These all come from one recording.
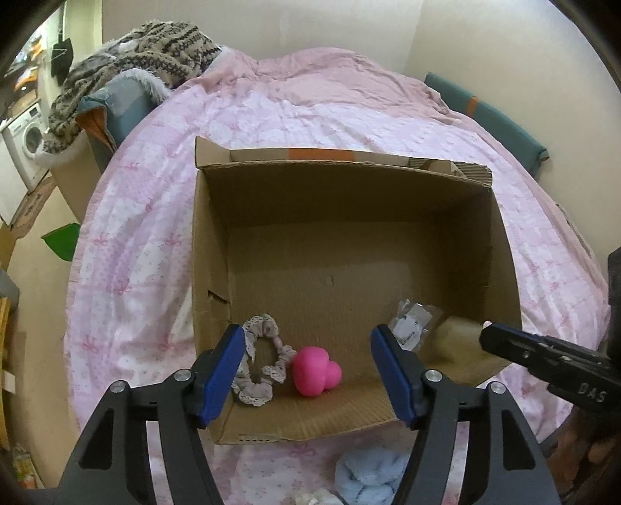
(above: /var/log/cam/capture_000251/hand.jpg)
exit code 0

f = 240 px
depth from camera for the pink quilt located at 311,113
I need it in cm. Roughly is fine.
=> 64
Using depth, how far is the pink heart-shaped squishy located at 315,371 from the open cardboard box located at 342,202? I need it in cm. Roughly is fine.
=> 15
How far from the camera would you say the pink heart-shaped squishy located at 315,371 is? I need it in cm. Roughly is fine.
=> 18
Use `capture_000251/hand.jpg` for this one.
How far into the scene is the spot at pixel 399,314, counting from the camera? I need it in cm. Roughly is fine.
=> 24
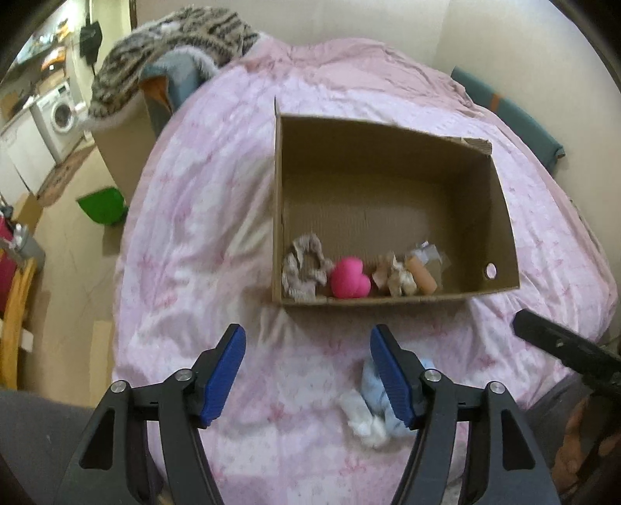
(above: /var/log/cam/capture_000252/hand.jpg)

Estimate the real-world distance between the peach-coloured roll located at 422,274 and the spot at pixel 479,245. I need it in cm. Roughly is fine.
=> 12
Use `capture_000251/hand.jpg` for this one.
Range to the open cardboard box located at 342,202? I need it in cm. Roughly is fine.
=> 22
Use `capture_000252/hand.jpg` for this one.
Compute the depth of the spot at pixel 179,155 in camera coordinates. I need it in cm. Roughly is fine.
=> 31
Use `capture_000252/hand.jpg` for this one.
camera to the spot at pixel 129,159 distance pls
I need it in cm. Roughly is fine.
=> 60
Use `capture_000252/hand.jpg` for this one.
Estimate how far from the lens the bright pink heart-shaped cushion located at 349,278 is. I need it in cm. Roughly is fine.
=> 24
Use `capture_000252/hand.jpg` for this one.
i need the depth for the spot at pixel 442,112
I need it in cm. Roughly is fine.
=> 72
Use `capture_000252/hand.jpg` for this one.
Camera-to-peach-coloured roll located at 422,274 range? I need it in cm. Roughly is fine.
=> 25
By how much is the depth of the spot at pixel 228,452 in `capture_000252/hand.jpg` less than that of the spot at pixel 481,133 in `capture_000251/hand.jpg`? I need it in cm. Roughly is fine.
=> 54
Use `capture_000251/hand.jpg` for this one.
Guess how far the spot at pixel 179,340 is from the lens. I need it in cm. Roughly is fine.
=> 21
